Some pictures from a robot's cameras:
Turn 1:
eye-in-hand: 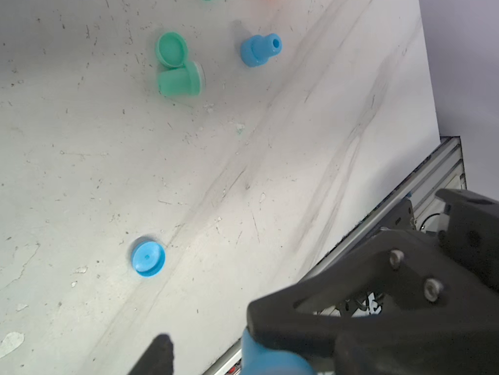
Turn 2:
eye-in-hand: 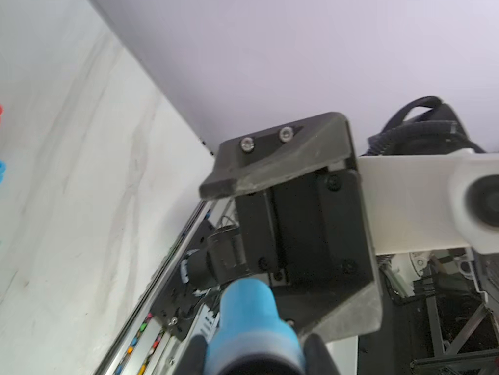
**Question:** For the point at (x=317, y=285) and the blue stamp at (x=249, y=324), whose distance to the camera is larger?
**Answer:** The point at (x=317, y=285).

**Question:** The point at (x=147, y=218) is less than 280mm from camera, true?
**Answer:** No.

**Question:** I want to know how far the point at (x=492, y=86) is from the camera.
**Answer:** Approx. 564mm.

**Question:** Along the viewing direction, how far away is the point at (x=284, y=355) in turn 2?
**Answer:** Approx. 84mm.

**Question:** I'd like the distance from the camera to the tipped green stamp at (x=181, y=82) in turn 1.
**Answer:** Approx. 262mm.

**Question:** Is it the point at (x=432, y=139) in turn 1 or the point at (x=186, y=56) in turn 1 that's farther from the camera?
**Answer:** The point at (x=432, y=139) in turn 1.

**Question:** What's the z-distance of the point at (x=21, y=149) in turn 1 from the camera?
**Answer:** Approx. 222mm.

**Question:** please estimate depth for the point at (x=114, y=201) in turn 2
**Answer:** Approx. 525mm.

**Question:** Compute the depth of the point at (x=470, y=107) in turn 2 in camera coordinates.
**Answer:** Approx. 594mm.

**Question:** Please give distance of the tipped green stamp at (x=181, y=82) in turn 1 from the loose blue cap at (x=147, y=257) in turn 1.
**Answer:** Approx. 136mm.

